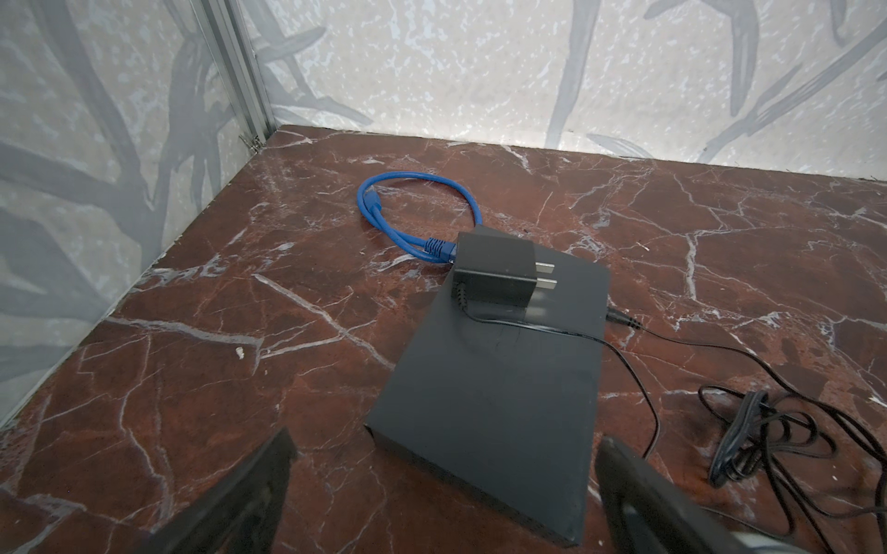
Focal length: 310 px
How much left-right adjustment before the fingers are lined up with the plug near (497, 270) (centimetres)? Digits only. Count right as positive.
+3.4
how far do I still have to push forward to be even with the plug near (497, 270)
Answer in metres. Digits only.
0.101
